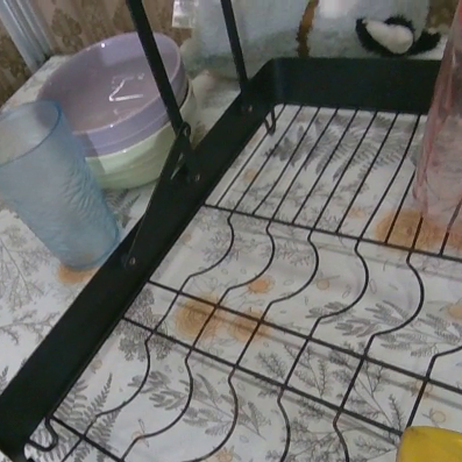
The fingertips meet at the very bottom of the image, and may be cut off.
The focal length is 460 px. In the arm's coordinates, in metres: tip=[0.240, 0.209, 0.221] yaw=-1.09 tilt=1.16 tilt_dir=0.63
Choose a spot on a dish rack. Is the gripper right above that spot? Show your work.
Dish rack: pixel (220, 398)
Spot straight below the gripper: below the picture
Offset right in the picture ≈ -0.030 m
Offset up in the picture ≈ 0.108 m
Picture right, in the arm's axes = (cos(yaw), sin(yaw)) = (cos(-1.09), sin(-1.09)) = (0.462, -0.887)
Picture up, in the arm's axes = (-sin(yaw), cos(yaw)) = (0.887, 0.462)
Move = offset right * picture right + offset up * picture up = -0.030 * (0.462, -0.887) + 0.108 * (0.887, 0.462) = (0.082, 0.077) m
Goal = tip + move = (0.240, 0.209) + (0.082, 0.077) = (0.322, 0.286) m
Length of the move = sqrt(0.082^2 + 0.077^2) = 0.112 m
Lined up (within 0.02 m)? 0.112 >= 0.02, so no
